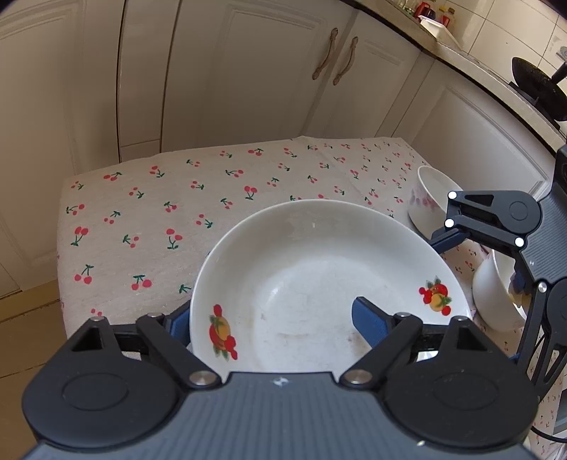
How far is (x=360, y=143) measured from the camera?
0.384 metres

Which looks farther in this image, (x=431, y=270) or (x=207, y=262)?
(x=431, y=270)

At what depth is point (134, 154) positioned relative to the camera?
1.445ft

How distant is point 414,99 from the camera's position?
72.8cm

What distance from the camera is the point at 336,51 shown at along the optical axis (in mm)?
498

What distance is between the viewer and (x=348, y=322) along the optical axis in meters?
0.165

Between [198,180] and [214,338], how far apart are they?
5.88 inches

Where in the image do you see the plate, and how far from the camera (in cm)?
(319, 268), 18.6 cm

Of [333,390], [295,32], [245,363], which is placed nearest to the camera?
[333,390]

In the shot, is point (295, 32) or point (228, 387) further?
point (295, 32)

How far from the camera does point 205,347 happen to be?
0.373ft

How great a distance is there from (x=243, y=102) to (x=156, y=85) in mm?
196

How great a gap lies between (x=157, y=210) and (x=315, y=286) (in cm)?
13.3

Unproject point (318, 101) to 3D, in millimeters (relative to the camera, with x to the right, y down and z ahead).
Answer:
(97, -352, 611)

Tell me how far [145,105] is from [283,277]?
1.335ft

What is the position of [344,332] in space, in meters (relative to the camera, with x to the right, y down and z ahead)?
(0.041, 0.061, 0.160)

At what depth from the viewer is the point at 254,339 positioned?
0.145 meters

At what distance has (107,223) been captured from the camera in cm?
16.9
